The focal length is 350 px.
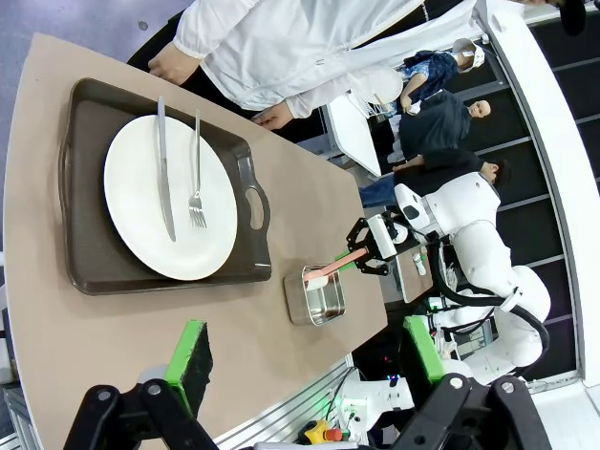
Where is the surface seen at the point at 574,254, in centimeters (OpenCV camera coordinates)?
(316.9, 32.6, 310.8)

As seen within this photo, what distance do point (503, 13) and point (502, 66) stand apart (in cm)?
76.3

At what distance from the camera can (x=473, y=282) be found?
0.602 metres

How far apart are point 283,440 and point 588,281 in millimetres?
4053

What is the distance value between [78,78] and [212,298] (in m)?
0.392

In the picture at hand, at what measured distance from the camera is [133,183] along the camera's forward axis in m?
0.430

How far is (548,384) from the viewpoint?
329.1 centimetres

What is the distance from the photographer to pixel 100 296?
0.363 meters

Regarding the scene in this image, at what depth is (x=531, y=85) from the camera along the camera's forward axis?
10.899 feet

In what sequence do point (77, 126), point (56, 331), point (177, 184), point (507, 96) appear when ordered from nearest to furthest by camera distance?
point (56, 331), point (77, 126), point (177, 184), point (507, 96)

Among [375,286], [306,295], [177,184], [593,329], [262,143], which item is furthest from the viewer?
[593,329]

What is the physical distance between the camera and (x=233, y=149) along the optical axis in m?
0.663

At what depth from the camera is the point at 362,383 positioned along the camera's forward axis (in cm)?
109.5

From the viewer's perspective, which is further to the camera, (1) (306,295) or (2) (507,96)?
(2) (507,96)

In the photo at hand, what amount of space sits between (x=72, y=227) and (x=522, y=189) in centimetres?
438.3

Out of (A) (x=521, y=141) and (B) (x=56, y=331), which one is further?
(A) (x=521, y=141)

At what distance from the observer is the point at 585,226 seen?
119.67 inches

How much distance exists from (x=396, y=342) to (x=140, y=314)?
6.652 ft

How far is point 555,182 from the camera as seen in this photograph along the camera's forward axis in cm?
325.3

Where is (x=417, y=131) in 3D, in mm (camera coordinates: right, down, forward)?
(1040, -829, 2876)

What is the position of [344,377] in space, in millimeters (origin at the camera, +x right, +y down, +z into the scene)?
(156, 536, 1132)

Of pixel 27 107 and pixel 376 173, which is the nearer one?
pixel 27 107

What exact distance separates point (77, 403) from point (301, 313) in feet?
1.512
